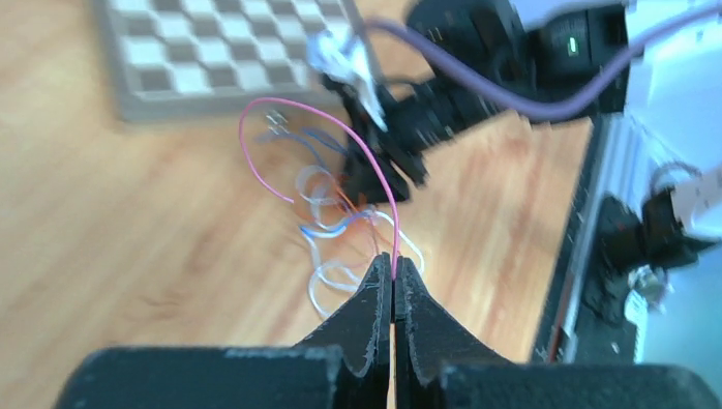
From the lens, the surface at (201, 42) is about 47.1cm away.
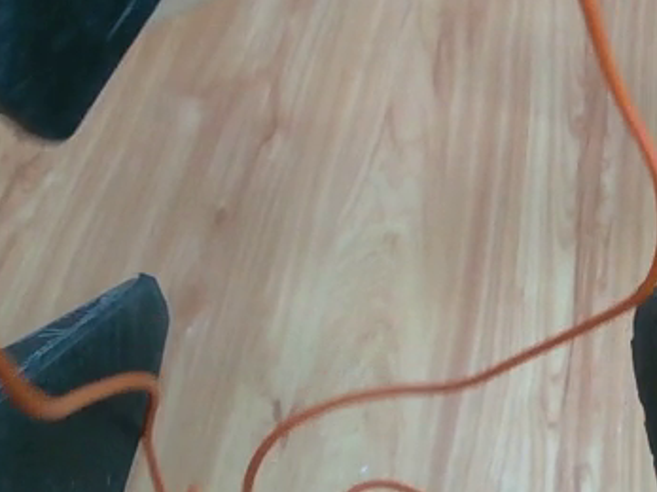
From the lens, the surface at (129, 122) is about 45.3cm away.
